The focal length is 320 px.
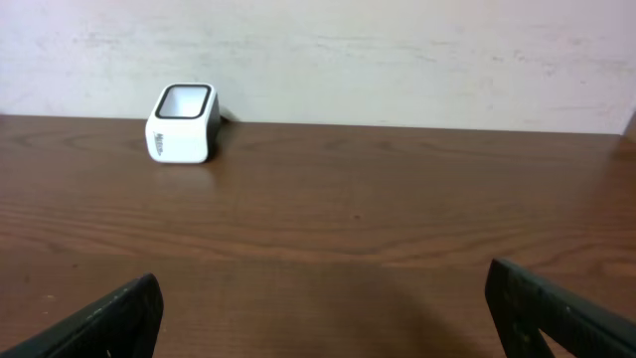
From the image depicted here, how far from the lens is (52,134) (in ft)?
1.80

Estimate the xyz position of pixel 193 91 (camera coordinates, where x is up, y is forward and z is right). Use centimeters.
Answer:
(13.3, 50.0, -18.9)

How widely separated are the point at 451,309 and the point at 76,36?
68.8cm

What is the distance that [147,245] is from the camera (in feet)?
1.10

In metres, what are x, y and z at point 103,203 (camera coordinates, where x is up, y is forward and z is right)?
(-0.031, 0.393, -0.259)

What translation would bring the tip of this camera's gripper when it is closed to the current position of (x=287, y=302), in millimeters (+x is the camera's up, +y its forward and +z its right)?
(-74, 185, -24)

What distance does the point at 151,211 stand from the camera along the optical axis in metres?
0.38

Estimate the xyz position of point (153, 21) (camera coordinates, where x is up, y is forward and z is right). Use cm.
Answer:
(25.7, 52.5, -26.5)

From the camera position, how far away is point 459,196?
1.376 ft

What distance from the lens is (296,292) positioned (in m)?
0.29

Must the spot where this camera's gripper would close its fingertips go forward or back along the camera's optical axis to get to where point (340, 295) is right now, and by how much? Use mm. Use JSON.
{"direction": "forward", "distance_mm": 192}

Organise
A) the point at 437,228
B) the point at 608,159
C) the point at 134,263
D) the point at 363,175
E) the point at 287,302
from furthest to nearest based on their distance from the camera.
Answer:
the point at 608,159 > the point at 363,175 > the point at 437,228 > the point at 134,263 > the point at 287,302

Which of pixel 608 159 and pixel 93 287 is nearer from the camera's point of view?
pixel 93 287

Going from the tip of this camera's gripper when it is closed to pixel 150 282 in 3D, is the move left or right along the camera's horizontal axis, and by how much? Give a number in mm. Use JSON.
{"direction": "left", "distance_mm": 46}

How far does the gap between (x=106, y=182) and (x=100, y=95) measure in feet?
0.85

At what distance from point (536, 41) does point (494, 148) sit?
0.18 meters

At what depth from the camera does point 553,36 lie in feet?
1.66

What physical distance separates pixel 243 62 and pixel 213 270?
37.7cm

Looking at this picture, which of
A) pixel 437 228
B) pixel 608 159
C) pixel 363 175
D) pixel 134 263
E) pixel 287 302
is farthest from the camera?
pixel 608 159

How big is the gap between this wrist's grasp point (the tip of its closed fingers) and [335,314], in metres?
0.19

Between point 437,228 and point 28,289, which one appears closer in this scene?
point 28,289

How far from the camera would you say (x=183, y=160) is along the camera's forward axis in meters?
0.47

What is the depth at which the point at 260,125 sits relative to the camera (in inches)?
23.47

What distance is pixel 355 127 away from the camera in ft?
1.97

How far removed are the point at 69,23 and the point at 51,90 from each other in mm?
142

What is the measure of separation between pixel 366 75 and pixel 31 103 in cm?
63.7
